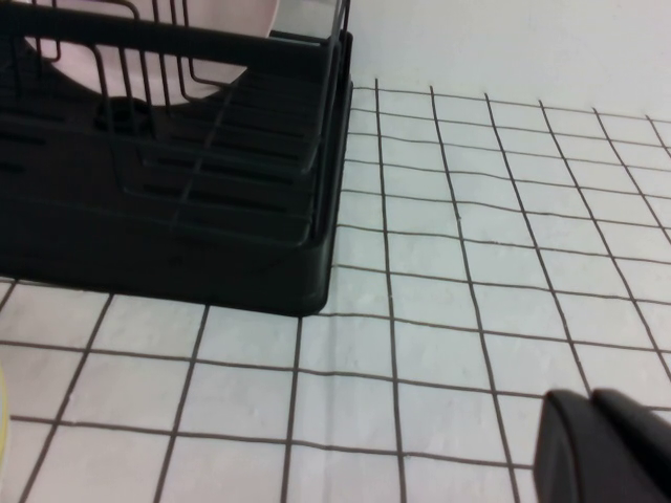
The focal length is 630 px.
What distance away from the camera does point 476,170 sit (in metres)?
0.506

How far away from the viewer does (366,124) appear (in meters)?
0.543

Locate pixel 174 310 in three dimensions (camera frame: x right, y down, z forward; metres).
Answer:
(-0.084, 0.029, 0.351)

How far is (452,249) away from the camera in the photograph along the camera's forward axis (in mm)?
425

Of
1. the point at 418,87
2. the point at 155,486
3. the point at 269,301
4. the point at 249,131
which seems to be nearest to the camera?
the point at 155,486

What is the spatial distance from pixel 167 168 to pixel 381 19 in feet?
0.918

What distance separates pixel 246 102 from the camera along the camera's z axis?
515mm

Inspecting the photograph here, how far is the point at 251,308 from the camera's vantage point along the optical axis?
0.359 meters

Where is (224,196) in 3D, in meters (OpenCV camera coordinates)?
(-0.060, -0.036, 0.370)

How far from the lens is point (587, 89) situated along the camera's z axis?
2.014 feet

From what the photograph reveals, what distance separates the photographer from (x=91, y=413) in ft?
0.983

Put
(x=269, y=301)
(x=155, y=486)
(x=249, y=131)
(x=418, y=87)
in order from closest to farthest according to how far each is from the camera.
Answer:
(x=155, y=486), (x=269, y=301), (x=249, y=131), (x=418, y=87)

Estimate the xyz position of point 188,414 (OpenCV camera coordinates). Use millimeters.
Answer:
(-67, 75, 305)

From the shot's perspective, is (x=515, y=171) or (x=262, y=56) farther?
(x=515, y=171)

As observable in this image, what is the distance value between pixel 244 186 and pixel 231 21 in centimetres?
18.5

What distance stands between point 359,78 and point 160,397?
0.398m

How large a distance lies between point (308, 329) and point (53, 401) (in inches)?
5.22

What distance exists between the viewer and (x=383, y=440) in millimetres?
309

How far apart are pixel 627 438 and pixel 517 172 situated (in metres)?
0.444

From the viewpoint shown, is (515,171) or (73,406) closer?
(73,406)

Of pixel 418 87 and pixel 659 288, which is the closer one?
pixel 659 288

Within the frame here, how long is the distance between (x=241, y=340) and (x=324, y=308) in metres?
0.053

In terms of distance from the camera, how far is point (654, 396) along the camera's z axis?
356 millimetres
